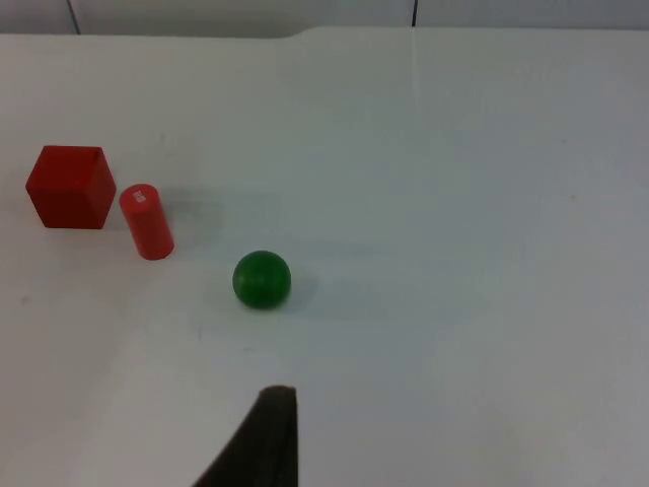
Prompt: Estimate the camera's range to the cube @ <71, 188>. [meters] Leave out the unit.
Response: 0.482

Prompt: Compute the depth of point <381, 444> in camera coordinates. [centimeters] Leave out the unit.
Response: 39.8

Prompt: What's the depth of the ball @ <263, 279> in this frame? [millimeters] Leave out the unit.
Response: 444

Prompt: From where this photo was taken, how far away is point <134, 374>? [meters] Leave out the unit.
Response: 0.430

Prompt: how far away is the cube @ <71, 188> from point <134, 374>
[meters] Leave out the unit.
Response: 0.159

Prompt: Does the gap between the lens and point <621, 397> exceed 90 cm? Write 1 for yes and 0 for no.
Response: 0

